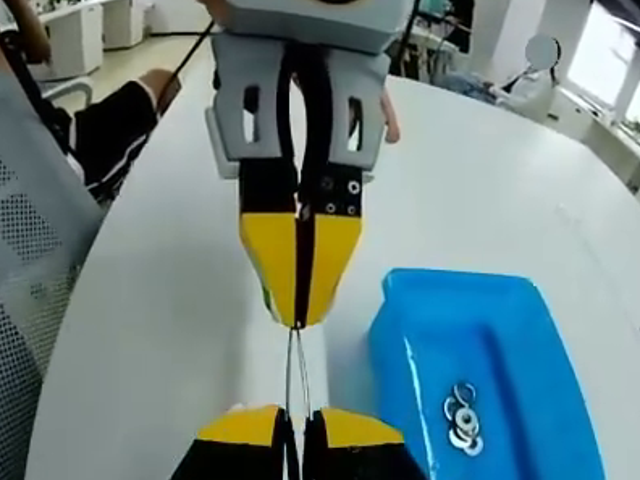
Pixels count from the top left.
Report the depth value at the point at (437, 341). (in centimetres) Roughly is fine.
Approximately 22 centimetres

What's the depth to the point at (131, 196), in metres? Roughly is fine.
Approximately 0.27 metres

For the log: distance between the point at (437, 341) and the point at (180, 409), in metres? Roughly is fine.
Approximately 0.17 metres

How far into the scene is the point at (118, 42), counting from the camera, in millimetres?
Approximately 3078 millimetres

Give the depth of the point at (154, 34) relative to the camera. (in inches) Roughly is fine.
Approximately 142 inches

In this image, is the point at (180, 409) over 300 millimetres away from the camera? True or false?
False

